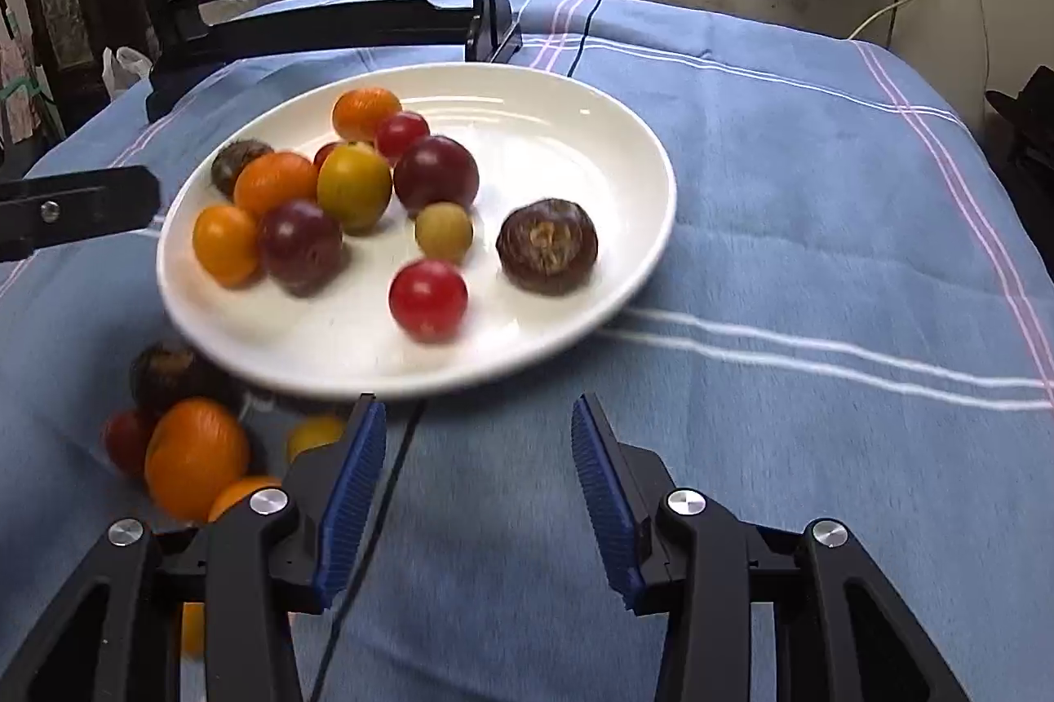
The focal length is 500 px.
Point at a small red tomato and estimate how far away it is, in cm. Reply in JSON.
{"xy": [428, 299], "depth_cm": 17.9}
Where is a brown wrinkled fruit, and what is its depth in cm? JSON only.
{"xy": [547, 246], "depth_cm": 19.7}
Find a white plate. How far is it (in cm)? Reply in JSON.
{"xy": [591, 131], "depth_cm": 26.9}
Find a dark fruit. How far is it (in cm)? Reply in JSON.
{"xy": [172, 372], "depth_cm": 15.4}
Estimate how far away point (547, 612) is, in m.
0.125
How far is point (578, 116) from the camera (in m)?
0.279
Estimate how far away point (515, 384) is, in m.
0.183
